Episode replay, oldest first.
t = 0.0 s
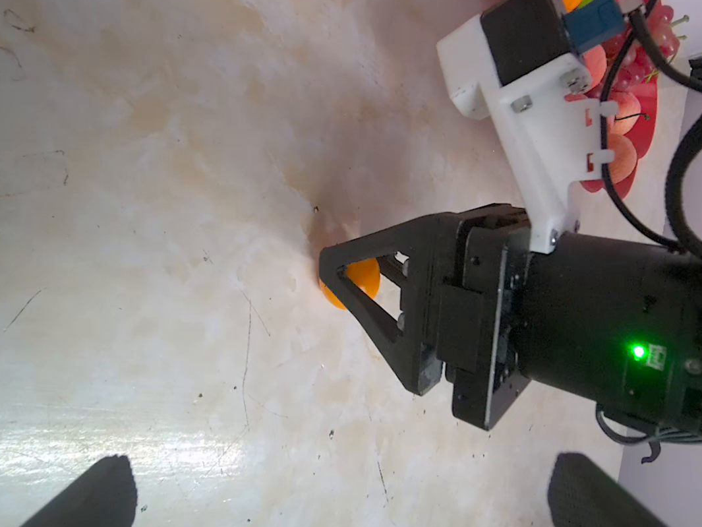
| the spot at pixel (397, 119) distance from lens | 27.2 cm. |
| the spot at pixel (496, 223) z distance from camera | 17.0 cm. |
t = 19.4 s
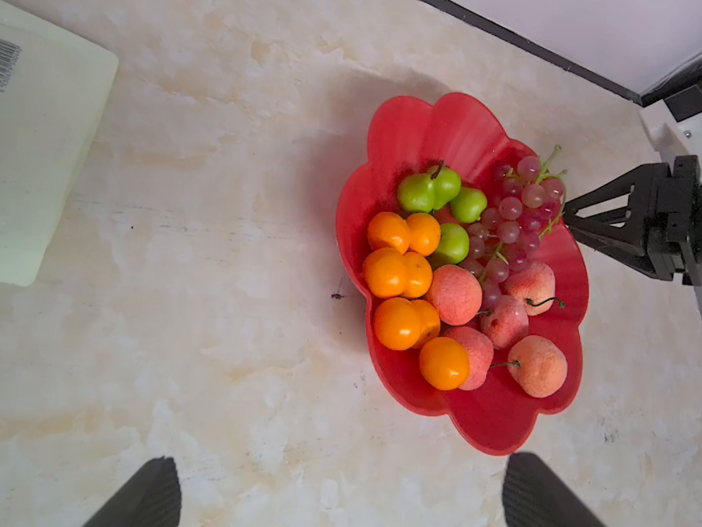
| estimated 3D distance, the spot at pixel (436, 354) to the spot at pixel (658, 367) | 38.5 cm. |
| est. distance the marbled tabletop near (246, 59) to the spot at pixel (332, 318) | 18.9 cm. |
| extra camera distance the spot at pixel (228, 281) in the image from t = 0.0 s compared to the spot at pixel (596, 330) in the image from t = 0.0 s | 5.7 cm. |
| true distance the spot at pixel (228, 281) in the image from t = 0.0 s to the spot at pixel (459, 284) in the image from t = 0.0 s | 10.9 cm. |
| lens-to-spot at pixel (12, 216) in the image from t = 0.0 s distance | 14.9 cm. |
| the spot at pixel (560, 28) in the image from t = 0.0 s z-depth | 15.3 cm. |
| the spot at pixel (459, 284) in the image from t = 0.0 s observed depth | 15.9 cm. |
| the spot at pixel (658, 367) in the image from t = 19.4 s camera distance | 53.0 cm. |
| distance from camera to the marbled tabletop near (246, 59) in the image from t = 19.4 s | 31.8 cm. |
